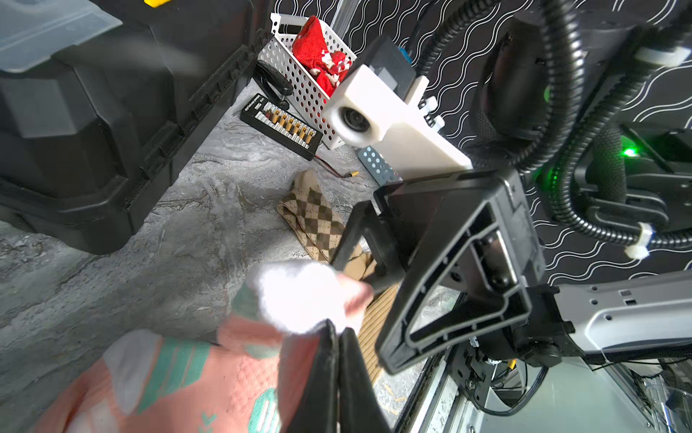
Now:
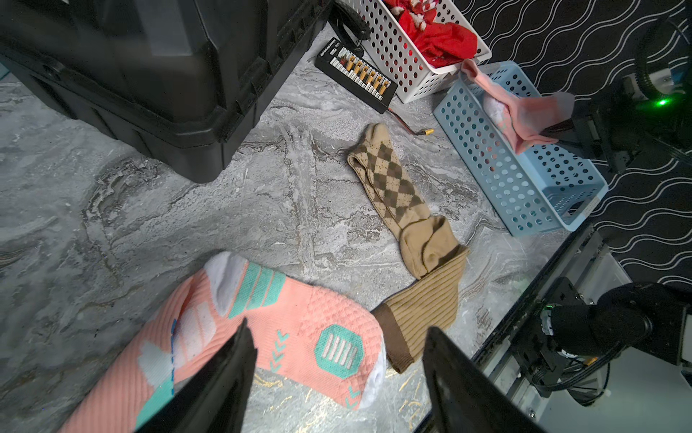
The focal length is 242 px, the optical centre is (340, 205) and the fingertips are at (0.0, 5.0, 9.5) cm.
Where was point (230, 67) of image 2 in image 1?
[129, 137]
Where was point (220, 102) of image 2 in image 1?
[119, 171]
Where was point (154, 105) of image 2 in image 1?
[31, 185]
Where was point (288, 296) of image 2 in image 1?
[215, 368]
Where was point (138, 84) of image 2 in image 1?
[9, 166]
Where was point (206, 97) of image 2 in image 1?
[100, 169]
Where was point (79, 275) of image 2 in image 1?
out of view
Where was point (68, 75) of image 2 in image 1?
out of view
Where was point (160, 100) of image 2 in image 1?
[39, 180]
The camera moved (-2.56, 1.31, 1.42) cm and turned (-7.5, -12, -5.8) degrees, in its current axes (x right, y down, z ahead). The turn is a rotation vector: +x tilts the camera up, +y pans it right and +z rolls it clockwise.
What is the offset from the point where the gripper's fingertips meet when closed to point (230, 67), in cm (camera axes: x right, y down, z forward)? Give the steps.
Match in image 1: (129, 137)
Lens distortion: small, but non-square pixels can throw off triangulation
Depth by eye ~ 17.7 cm
Right of the camera ~ -8.0 cm
Down from the camera ~ -9.4 cm
Offset = (right, down, depth) - fingertips = (-8.0, -9.4, 17.7) - (0.0, 5.0, 9.5) = (-8.0, -14.4, 8.2) cm
If I closed now, would that point be between the fingertips? no
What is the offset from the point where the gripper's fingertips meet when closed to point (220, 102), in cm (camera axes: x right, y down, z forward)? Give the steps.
Match in image 1: (119, 171)
Lens distortion: small, but non-square pixels can throw off triangulation
Depth by eye ~ 19.2 cm
Right of the camera ~ -9.6 cm
Down from the camera ~ -7.6 cm
Offset = (right, down, depth) - fingertips = (-9.6, -7.6, 19.2) - (0.0, 5.0, 9.5) = (-9.6, -12.6, 9.7) cm
If I closed now, would that point be between the fingertips? no
